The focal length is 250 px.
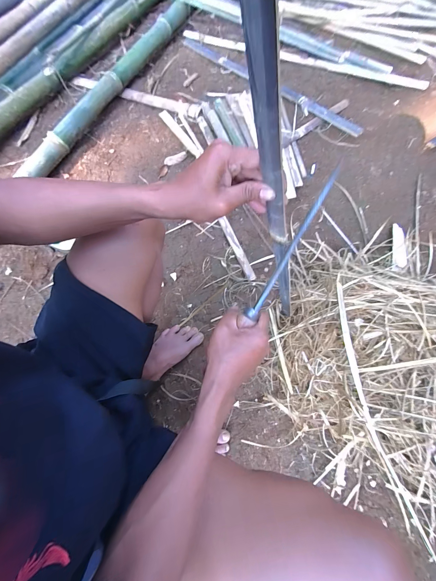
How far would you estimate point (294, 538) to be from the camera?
0.798 ft

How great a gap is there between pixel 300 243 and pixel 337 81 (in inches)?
27.85

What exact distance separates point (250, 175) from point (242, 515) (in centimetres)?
36.7

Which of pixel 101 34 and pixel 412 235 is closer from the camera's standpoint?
pixel 412 235

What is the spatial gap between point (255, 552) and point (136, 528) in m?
0.12

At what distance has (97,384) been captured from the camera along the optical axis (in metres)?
0.38

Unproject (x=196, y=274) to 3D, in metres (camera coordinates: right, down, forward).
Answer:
(-0.065, -0.047, 0.740)

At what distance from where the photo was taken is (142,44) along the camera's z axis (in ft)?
3.30

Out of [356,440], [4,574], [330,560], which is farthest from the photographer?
[356,440]

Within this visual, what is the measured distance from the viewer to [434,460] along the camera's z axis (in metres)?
0.58

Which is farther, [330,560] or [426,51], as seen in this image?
[426,51]

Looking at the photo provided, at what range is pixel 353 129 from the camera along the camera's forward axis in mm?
857

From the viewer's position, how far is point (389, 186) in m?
0.81

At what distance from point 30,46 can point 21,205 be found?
3.958ft

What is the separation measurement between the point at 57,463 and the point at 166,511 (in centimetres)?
12.2

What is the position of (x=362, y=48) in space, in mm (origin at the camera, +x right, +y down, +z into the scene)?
(583, -974, 994)

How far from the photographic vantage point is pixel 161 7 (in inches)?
45.21

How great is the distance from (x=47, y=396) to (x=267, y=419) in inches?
19.85

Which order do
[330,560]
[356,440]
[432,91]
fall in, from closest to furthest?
1. [330,560]
2. [356,440]
3. [432,91]

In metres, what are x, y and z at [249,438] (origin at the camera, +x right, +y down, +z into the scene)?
(0.078, 0.368, 0.614)

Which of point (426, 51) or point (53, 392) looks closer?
point (53, 392)

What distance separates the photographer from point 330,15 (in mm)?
1044

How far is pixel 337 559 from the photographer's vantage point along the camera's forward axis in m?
0.23
